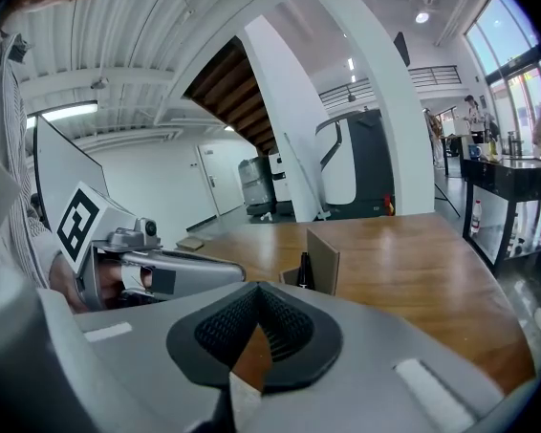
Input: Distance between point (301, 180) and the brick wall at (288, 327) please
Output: I can't find the brick wall in this picture.
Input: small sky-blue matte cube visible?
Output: No.
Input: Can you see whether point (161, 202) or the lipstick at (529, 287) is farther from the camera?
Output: I'd need a view that shows the lipstick, and this one doesn't.
Input: Locate any holder with one point.
Output: (324, 258)
Input: Estimate the real-world distance between point (214, 119) and the marker at (305, 271).
Output: The distance is about 3.41 m.
